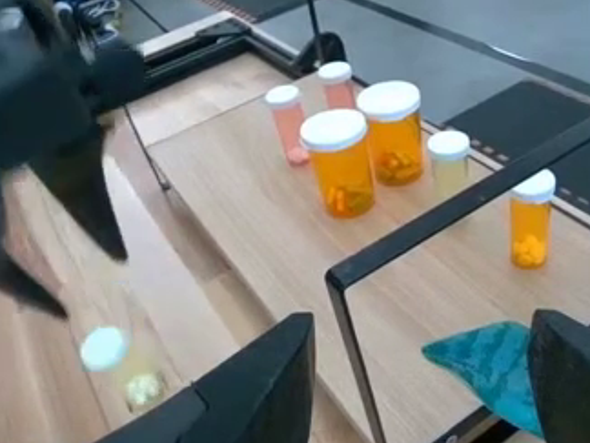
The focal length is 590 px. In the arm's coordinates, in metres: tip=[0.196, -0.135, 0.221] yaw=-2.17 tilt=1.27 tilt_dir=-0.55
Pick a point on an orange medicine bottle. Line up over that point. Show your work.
Orange medicine bottle: pixel (388, 99)
Where the gripper would land: below the image
Error right in the image ≈ -0.015 m
Error up in the image ≈ 0.309 m
Image right, in the arm's axes = (cos(yaw), sin(yaw)) = (cos(-2.17), sin(-2.17)) = (-0.564, -0.826)
Image up, in the arm's axes = (-sin(yaw), cos(yaw)) = (0.826, -0.564)
Move = error right × image right + error up × image up = -0.015 × (-0.564, -0.826) + 0.309 × (0.826, -0.564) = (0.264, -0.162) m
Target = tip + move = (0.196, -0.135) + (0.264, -0.162) = (0.460, -0.297) m
Distance to move = √(0.264² + (-0.162)²) = 0.310 m
Lined up already (within 0.02 m)? 0.310 ≥ 0.02, so no
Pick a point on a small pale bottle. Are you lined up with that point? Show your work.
Small pale bottle: pixel (110, 358)
Where the gripper would land: below the image
Error right in the image ≈ -0.193 m
Error up in the image ≈ 0.154 m
Image right, in the arm's axes = (cos(yaw), sin(yaw)) = (cos(-2.17), sin(-2.17)) = (-0.564, -0.826)
Image up, in the arm's axes = (-sin(yaw), cos(yaw)) = (0.826, -0.564)
Move = error right × image right + error up × image up = -0.193 × (-0.564, -0.826) + 0.154 × (0.826, -0.564) = (0.236, 0.073) m
Target = tip + move = (0.196, -0.135) + (0.236, 0.073) = (0.432, -0.062) m
Distance to move = √(0.236² + 0.073²) = 0.247 m
Lined up (within 0.02 m)? 0.247 ≥ 0.02, so no
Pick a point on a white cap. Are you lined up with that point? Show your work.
White cap: pixel (335, 126)
Where the gripper would land: below the image
Error right in the image ≈ -0.051 m
Error up in the image ≈ 0.280 m
Image right, in the arm's axes = (cos(yaw), sin(yaw)) = (cos(-2.17), sin(-2.17)) = (-0.564, -0.826)
Image up, in the arm's axes = (-sin(yaw), cos(yaw)) = (0.826, -0.564)
Move = error right × image right + error up × image up = -0.051 × (-0.564, -0.826) + 0.280 × (0.826, -0.564) = (0.260, -0.116) m
Target = tip + move = (0.196, -0.135) + (0.260, -0.116) = (0.456, -0.251) m
Distance to move = √(0.260² + (-0.116)²) = 0.285 m
Lined up (within 0.02 m)? 0.285 ≥ 0.02, so no
